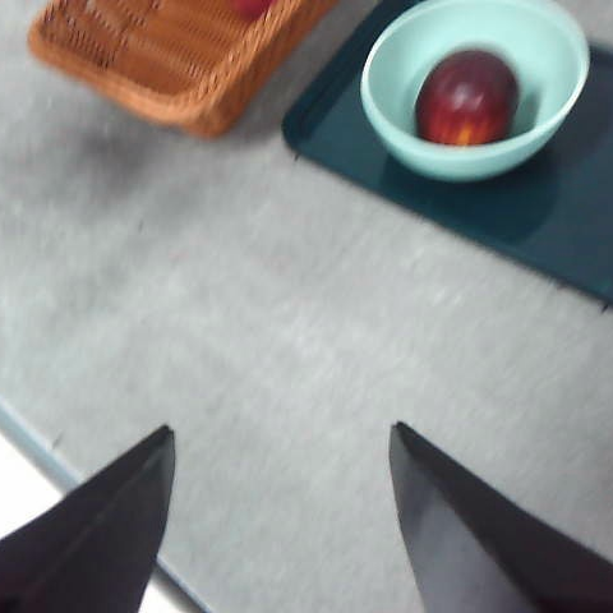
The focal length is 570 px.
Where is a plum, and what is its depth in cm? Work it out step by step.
Pixel: (466, 96)
Edges: (418, 97), (517, 97)
Size in pixels = 517 - 418 = 99 px
Actual size ~ 5.4 cm
Depth = focal length * actual size / size in pixels = 570 * 5.4 / 99 = 31.1 cm
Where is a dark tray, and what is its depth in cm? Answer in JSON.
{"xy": [603, 217], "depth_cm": 32.7}
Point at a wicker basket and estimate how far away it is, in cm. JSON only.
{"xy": [170, 56], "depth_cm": 47.1}
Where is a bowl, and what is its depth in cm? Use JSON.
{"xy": [474, 146], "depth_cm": 32.8}
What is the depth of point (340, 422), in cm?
32.4
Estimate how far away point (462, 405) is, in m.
0.310
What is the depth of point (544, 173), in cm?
34.9
